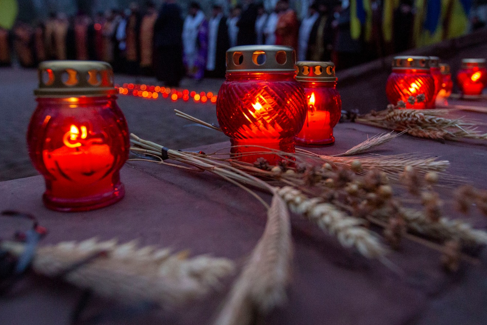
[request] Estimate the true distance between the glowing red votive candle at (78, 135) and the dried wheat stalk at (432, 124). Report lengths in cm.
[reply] 45.1 centimeters.
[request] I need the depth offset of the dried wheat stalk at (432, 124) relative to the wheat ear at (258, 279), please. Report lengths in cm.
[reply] 36.6 centimeters.
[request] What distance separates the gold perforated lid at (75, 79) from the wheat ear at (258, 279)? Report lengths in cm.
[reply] 25.8 centimeters.
